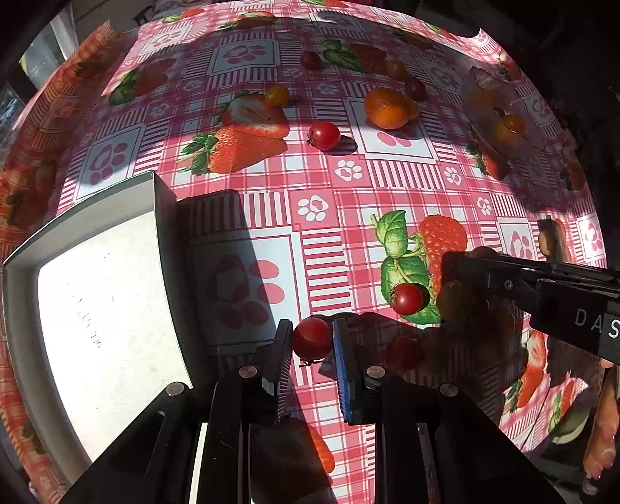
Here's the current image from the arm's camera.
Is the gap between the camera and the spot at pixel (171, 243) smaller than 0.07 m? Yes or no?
No
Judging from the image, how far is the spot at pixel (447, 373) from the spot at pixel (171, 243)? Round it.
0.20 m
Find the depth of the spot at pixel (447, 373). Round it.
0.14 m
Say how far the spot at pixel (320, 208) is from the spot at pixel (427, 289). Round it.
0.09 m
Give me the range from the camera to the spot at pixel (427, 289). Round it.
0.15 m
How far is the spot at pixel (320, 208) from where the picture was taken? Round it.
0.15 m
